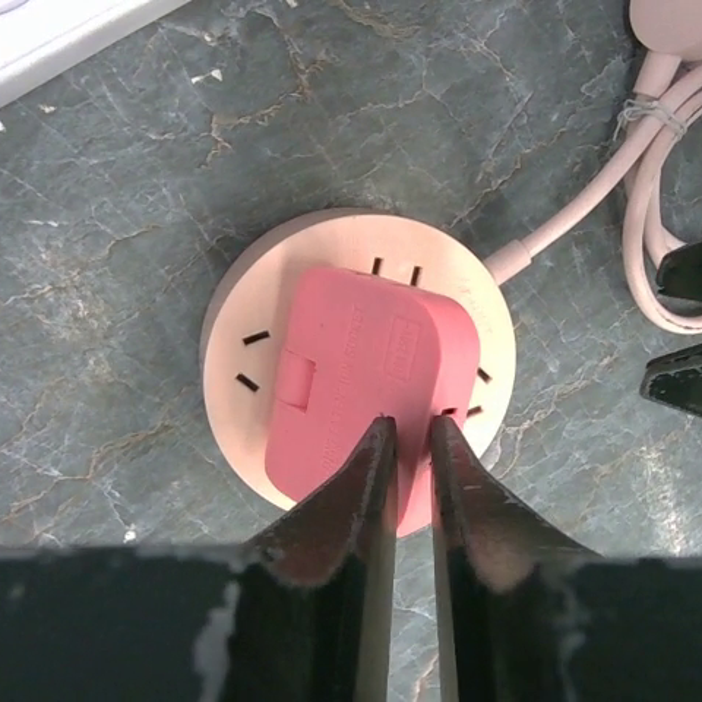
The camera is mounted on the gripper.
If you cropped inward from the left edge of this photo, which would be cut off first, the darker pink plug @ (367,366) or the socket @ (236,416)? the socket
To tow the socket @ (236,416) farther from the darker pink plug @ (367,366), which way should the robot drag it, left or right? left
